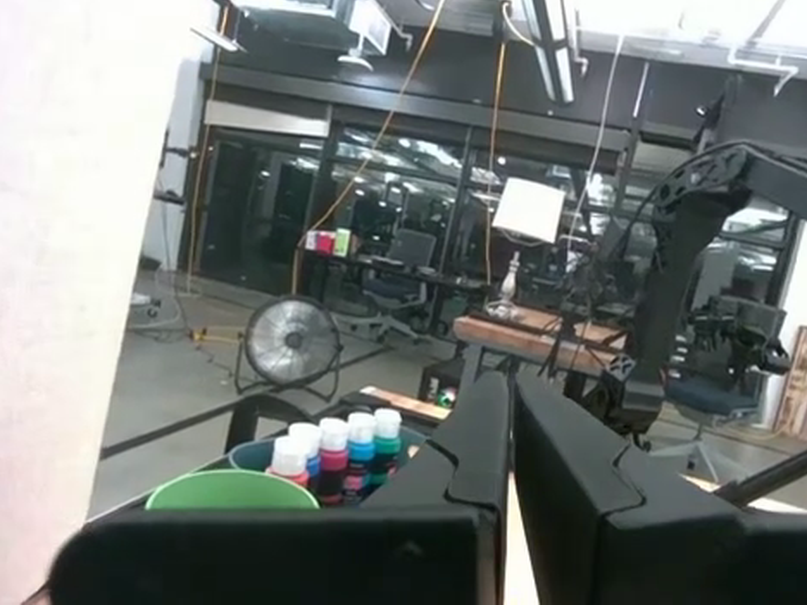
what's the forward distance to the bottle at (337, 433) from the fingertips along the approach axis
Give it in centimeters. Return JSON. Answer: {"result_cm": 33.0}
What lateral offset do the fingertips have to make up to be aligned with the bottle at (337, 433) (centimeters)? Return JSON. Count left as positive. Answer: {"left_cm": 13.0}
